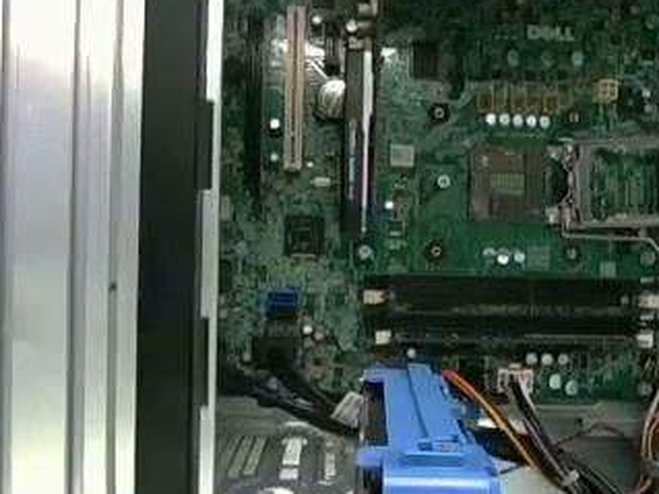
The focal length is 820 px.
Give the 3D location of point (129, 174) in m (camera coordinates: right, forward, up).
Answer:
(-0.111, 0.464, 0.040)

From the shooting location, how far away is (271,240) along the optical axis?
442mm

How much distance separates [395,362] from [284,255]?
0.083 meters

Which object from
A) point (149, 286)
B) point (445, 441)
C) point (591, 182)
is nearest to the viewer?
point (445, 441)

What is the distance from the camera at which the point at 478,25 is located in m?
0.447

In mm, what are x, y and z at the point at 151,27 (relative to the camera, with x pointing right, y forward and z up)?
(-61, 287, 75)

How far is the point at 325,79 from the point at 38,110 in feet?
0.531

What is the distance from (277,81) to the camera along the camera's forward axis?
44.0 centimetres

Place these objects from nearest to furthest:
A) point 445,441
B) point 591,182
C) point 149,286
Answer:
point 445,441 → point 149,286 → point 591,182

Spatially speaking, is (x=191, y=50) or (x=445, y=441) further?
(x=191, y=50)

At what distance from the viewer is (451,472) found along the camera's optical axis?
13.4 cm

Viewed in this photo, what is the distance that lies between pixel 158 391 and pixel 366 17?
20.3 cm

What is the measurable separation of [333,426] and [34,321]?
18.9cm

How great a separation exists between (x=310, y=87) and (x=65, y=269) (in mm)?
169

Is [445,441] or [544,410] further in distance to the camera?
[544,410]

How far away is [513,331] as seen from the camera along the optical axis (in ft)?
1.430

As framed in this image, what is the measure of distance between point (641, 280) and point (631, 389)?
0.200ft

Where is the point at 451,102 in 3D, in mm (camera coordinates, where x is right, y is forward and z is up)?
(67, 446, 79)

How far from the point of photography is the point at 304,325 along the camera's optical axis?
1.435 feet

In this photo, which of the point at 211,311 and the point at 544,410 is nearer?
the point at 211,311

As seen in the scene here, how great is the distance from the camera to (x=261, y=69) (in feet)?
1.445

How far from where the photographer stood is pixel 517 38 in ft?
1.465

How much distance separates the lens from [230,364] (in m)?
0.415
